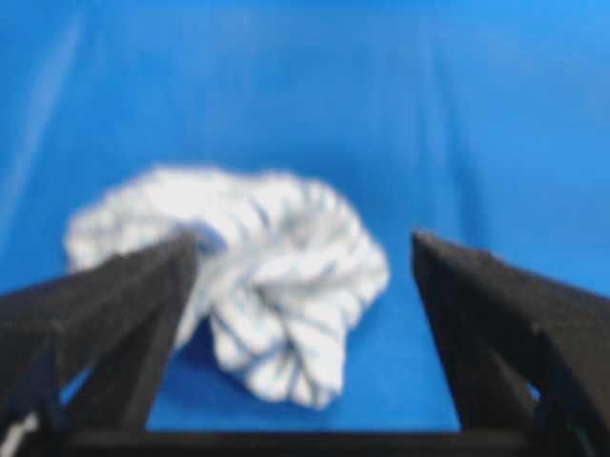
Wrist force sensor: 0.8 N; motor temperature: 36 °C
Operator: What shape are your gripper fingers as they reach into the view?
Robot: They are wedge-like, narrowing towards their blunt tips.
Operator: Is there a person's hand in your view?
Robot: No, there is no person's hand in view.
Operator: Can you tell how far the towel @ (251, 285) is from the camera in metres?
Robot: 0.285 metres
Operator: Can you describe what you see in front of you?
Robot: A crumpled, pale cloth lies on a smooth blue surface that has a few faint creases. My two dark gripper fingers reach in from the lower left and lower right, and the whole view is rather blurry.
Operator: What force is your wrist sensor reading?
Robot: My wrist force sensor is reading 0.8 N.
